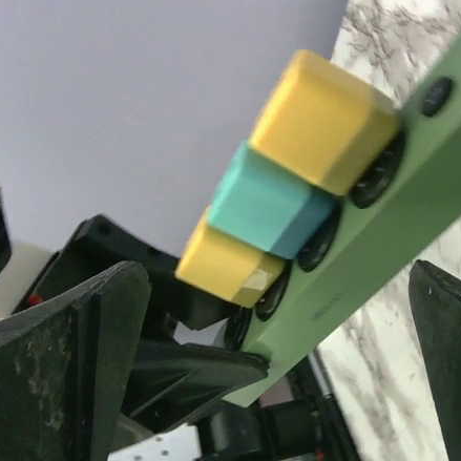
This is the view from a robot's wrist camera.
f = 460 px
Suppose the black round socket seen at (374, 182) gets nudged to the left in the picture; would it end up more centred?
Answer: Yes
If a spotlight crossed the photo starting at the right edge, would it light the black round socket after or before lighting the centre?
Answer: Before
